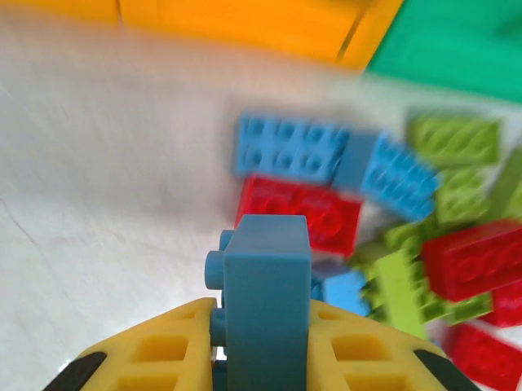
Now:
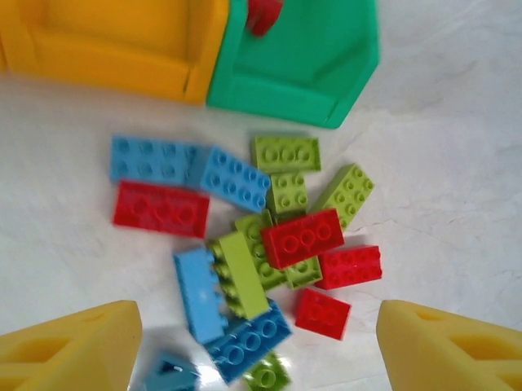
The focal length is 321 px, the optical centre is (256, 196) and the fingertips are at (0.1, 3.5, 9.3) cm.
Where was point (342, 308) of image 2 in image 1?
[519, 357]
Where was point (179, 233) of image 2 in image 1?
[319, 246]
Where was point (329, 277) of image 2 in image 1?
[503, 312]
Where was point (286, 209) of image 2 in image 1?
[457, 219]
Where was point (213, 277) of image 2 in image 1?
[362, 307]
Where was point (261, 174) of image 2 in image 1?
[431, 171]
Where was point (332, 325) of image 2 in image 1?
[504, 376]
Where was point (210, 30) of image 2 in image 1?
out of view
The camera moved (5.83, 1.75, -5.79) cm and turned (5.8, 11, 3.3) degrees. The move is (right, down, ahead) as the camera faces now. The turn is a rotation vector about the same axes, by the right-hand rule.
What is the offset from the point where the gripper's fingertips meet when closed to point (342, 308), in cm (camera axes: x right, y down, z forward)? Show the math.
In image 1: (519, 357)
Lens distortion: small
Without the rotation = (519, 357) rotated by (-5.8, -11, -3.3) degrees = (448, 363)
Shift in x = 448 - 342 = 106 px
Pixels from centre = 448 - 256 = 192 px
Depth = (focal length · move right - pixels from centre · move ahead) / shift = (321 · 5.83 - 192 · (-5.79)) / 106 = (1871.43 - (-1111.68)) / 106 = 2983.11 / 106 = 28.1 cm
Right of the camera = (x - centre x) · depth / focal length = (342 - 256) · 28.1 / 321 = 7.5 cm
Down from the camera = (y - centre y) · depth / focal length = (308 - 196) · 28.1 / 321 = 9.8 cm
Offset = (right, down, depth) - fingertips = (7.5, 9.8, 28.1) - (0.1, 3.5, 9.3) = (7.4, 6.3, 18.8) cm
Would closing now pinch that exact spot? no
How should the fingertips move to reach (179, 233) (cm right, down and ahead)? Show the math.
In image 1: (319, 246)
Lens distortion: small
Without the rotation = (319, 246) rotated by (-5.8, -11, -3.3) degrees = (261, 277)
Shift in x = 261 - 179 = 82 px
Pixels from centre = 261 - 256 = 5 px
Depth = (focal length · move right - pixels from centre · move ahead) / shift = (321 · 5.83 - 5 · (-5.79)) / 82 = (1871.43 - (-28.95)) / 82 = 1900.38 / 82 = 23.2 cm
Right of the camera = (x - centre x) · depth / focal length = (179 - 256) · 23.2 / 321 = -5.6 cm
Down from the camera = (y - centre y) · depth / focal length = (233 - 196) · 23.2 / 321 = 2.7 cm
Offset = (right, down, depth) - fingertips = (-5.6, 2.7, 23.2) - (0.1, 3.5, 9.3) = (-5.7, -0.8, 13.9) cm
Would closing now pinch that exact spot? no
